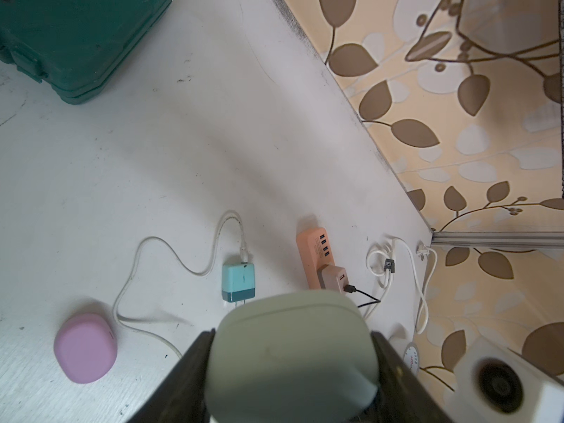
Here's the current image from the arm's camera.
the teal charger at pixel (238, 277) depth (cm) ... 32.0
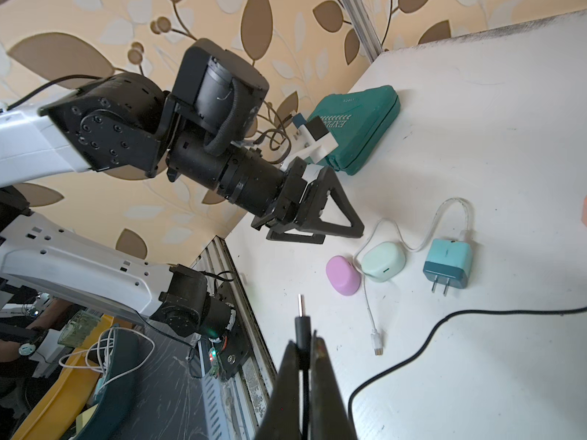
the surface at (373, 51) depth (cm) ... 73.4
